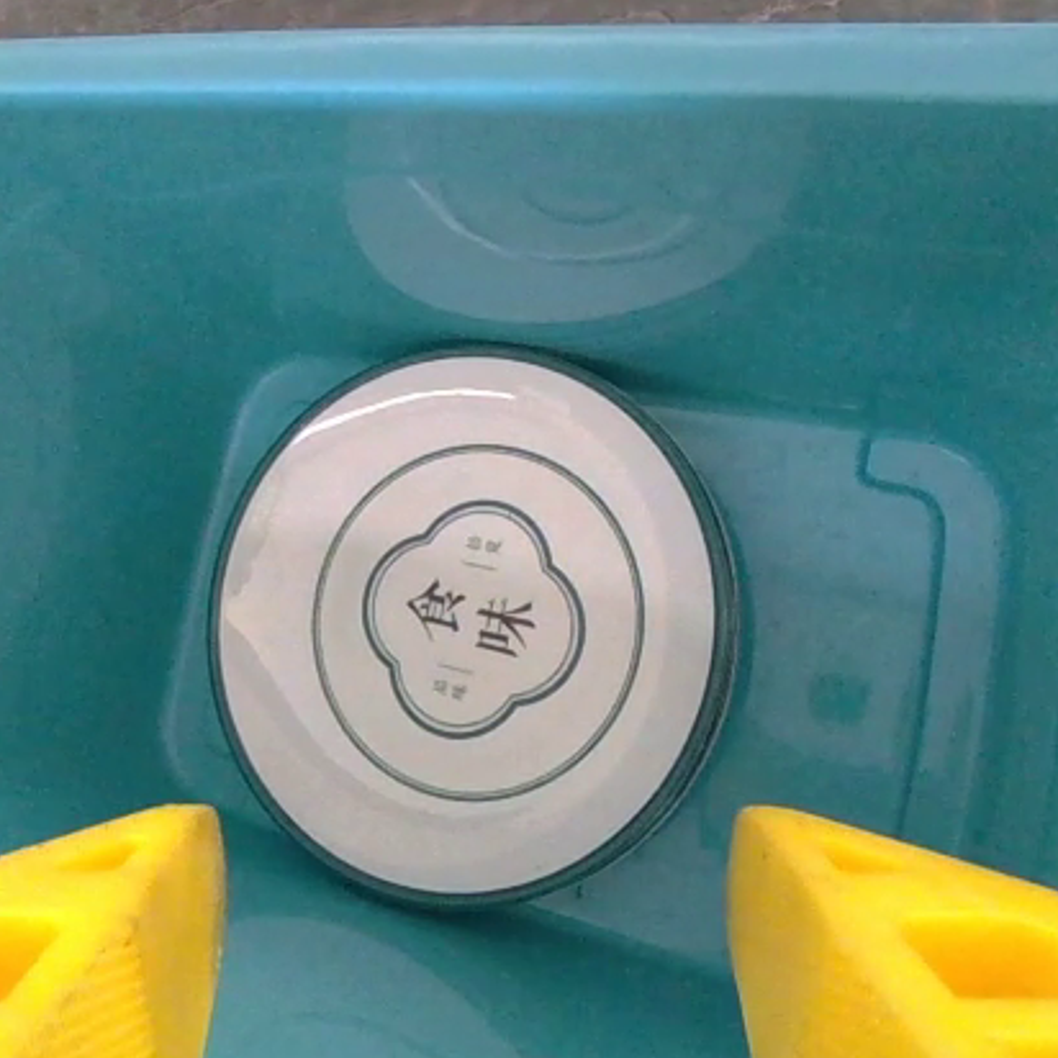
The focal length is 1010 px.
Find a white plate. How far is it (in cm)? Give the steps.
Pixel: (478, 620)
Endpoints: (476, 355), (476, 900)
Apparent span = 900 - 355 = 545 px
Real span ~ 17.4 cm
Distance = focal length * real span / apparent span = 1010 * 17.4 / 545 = 32.2 cm
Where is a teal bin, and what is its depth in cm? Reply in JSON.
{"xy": [936, 286], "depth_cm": 22.1}
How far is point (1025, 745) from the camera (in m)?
0.274
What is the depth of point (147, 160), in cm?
25.3
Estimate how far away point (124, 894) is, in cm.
7.2
